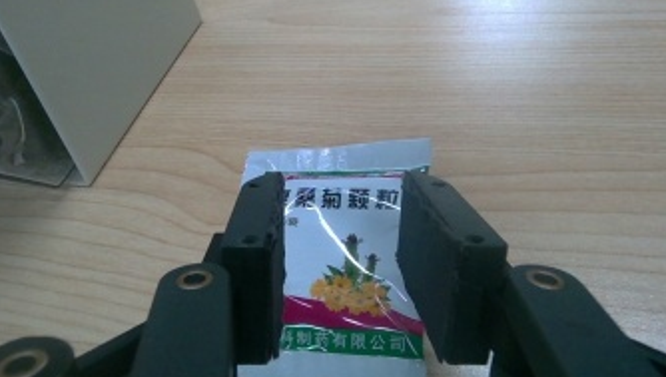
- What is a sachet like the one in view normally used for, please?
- Holding a portion of granules
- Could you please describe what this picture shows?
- A black two-fingered gripper is positioned around a shiny packet with Chinese writing on a light wood-grain surface, with part of a grey box-like object at the upper left.
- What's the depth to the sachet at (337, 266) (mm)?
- approximately 133 mm
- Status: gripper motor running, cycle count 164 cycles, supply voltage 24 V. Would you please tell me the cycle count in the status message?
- 164 cycles
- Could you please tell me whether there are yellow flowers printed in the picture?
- Yes, there are.
